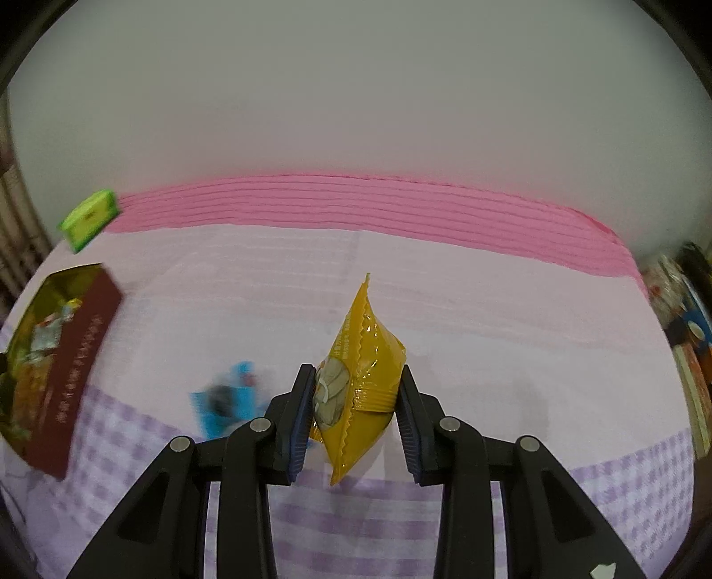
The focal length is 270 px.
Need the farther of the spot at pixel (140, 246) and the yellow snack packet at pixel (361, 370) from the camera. the spot at pixel (140, 246)
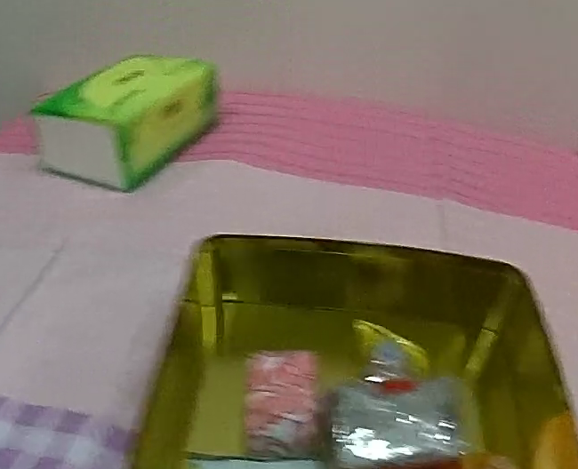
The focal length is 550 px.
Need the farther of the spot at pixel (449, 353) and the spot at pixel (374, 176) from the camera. the spot at pixel (374, 176)
